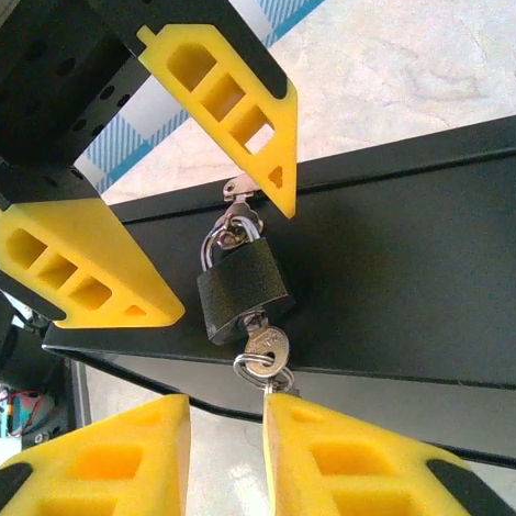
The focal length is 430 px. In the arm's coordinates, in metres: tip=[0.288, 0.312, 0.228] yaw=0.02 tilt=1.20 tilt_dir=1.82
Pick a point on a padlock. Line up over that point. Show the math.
Padlock: at (239, 285)
Where the gripper would land: (304, 459)
Gap right in the picture: about -0.010 m
Gap up in the picture: about 0.054 m
Picture right, in the arm's axes = (cos(yaw), sin(yaw)) = (cos(0.02), sin(0.02)) = (1.000, 0.020)
Picture up, in the arm's axes = (-sin(yaw), cos(yaw)) = (-0.020, 1.000)
Move = gap right * picture right + gap up * picture up = -0.010 * (1.000, 0.020) + 0.054 * (-0.020, 1.000) = (-0.011, 0.054) m
Goal = tip + move = (0.288, 0.312) + (-0.011, 0.054) = (0.277, 0.366) m
Length of the move = sqrt((-0.011)^2 + 0.054^2) = 0.055 m
Already lined up (within 0.02 m)? 0.055 >= 0.02, so no
